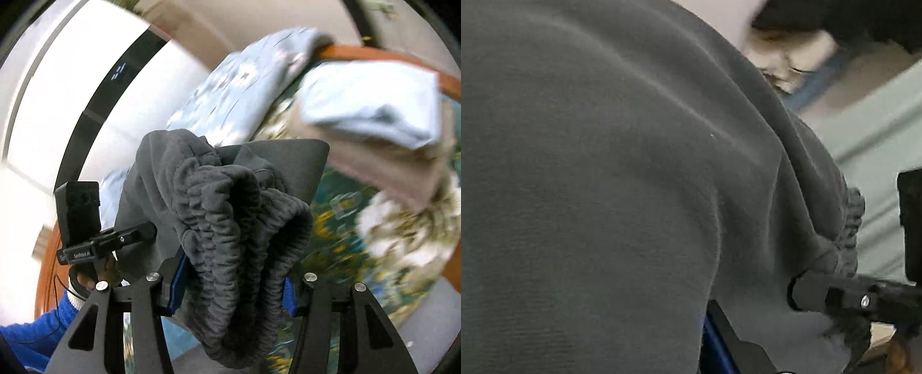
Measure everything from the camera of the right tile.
As for the spot at (x=766, y=56) and the spot at (x=481, y=271), the farther away is the spot at (x=766, y=56).
For the spot at (x=783, y=2) versus the spot at (x=486, y=371), the deeper object is the spot at (x=783, y=2).
Looking through the camera, the spot at (x=507, y=330) is about 2.5 in away.
Measured from the camera, the spot at (x=545, y=186) is 3.0 in away.
A straight line from the spot at (x=783, y=2) to the spot at (x=511, y=142) would be 68.3 in long.
